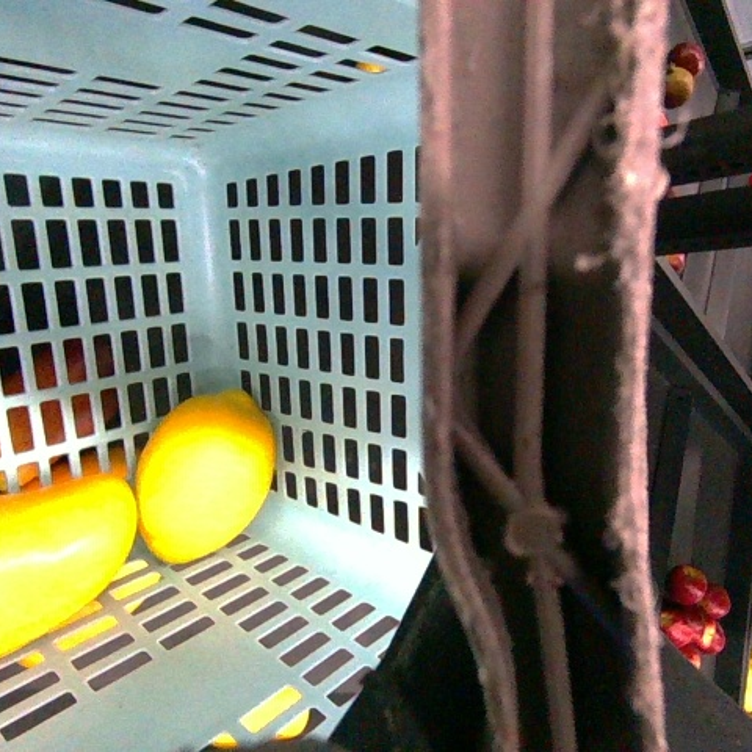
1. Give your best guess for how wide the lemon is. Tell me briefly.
The physical width of the lemon comes out to 0.081 meters.
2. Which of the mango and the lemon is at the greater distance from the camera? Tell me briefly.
Comparing the mango with the lemon, the object at greater depth is the lemon.
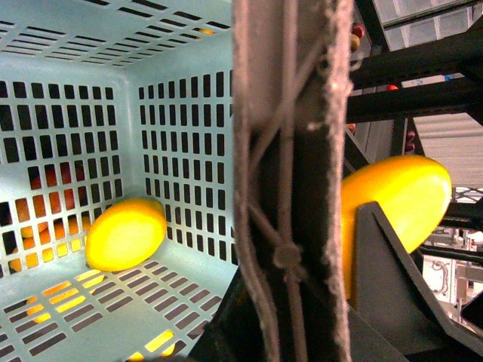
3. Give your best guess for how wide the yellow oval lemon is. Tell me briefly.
The physical width of the yellow oval lemon comes out to 0.077 meters.
